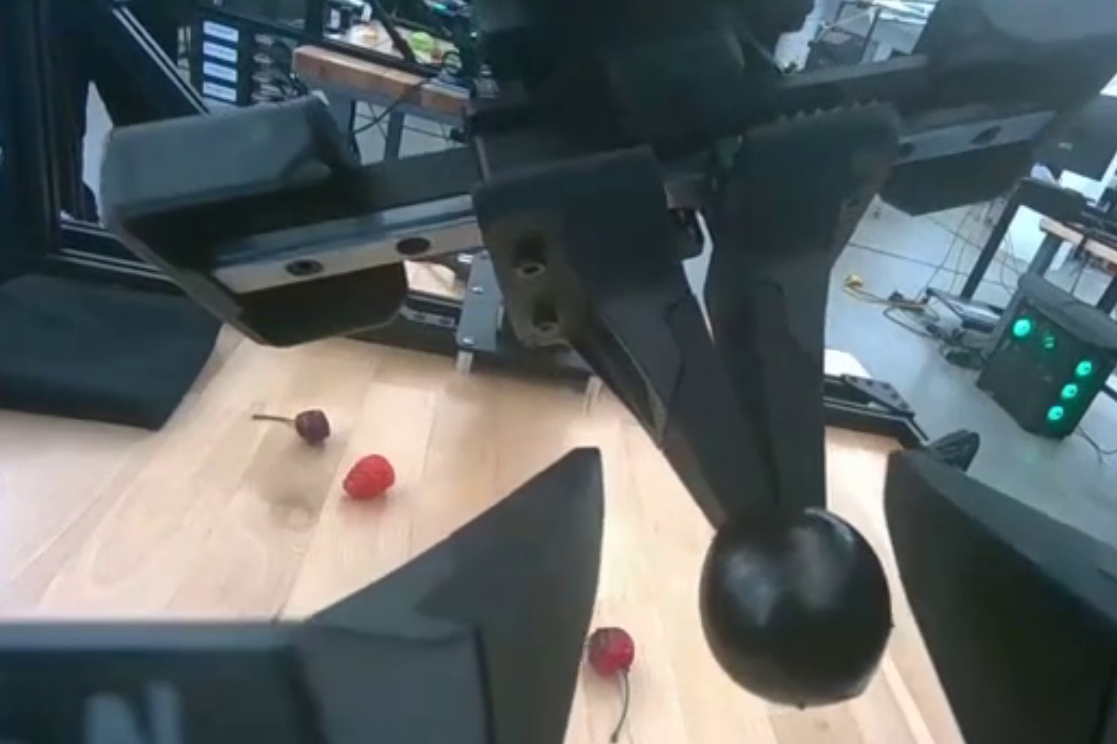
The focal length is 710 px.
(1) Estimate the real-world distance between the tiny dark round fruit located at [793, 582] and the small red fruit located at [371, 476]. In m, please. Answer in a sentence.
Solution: The vector from the tiny dark round fruit located at [793, 582] to the small red fruit located at [371, 476] has a length of 0.366 m.
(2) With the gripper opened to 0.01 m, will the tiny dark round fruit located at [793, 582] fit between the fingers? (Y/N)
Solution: N.
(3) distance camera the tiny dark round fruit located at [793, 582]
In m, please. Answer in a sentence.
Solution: Relative to the camera, the tiny dark round fruit located at [793, 582] sits at a depth of 0.086 m.
